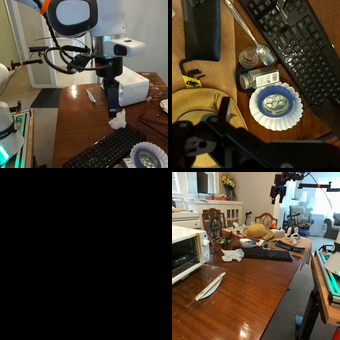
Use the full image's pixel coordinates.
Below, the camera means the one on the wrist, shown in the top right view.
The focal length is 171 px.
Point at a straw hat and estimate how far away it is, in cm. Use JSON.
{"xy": [193, 95], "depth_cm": 53.0}
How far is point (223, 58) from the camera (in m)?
0.514
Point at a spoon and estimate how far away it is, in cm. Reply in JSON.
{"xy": [265, 55], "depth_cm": 47.7}
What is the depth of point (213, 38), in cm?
46.7
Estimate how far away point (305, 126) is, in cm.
59.4
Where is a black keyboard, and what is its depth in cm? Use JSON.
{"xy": [302, 47], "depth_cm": 45.8}
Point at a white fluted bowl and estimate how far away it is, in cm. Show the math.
Location: (275, 124)
Opposite edges: (251, 114), (301, 100)
Apparent size = sqrt((301 - 251)^2 + (114 - 100)^2) = 52 px
Actual size ≈ 16.0 cm
Distance from the camera = focal length * actual size / apparent size = 171 * 16.0 / 52 = 52.6 cm
